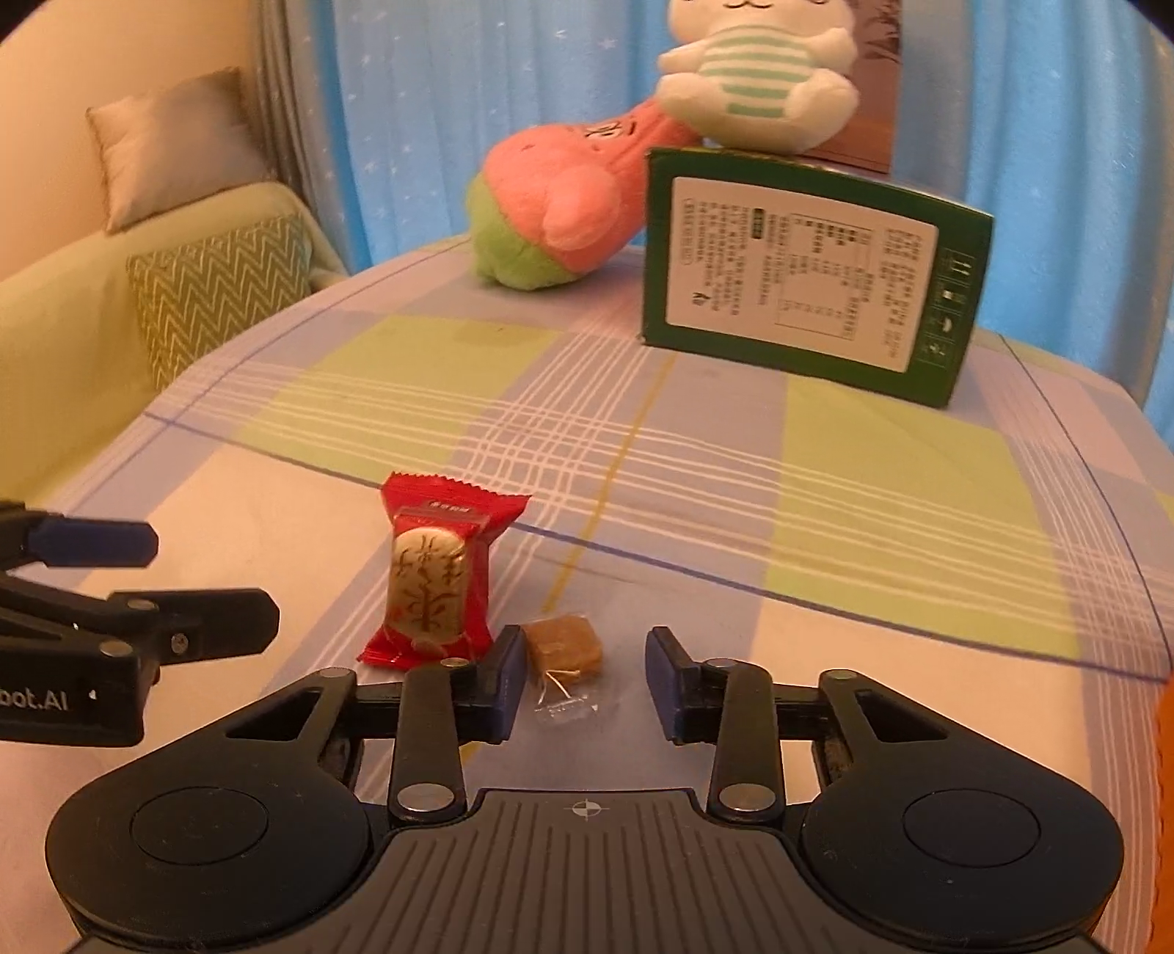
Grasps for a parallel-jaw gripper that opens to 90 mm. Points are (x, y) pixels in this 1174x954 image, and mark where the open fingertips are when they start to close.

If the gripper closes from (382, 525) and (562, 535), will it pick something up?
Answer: Yes

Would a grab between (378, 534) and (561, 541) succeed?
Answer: Yes

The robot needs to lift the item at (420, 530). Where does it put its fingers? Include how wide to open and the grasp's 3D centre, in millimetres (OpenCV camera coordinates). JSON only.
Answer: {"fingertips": [[343, 621], [570, 550]], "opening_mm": 84, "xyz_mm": [-44, 27, 183]}

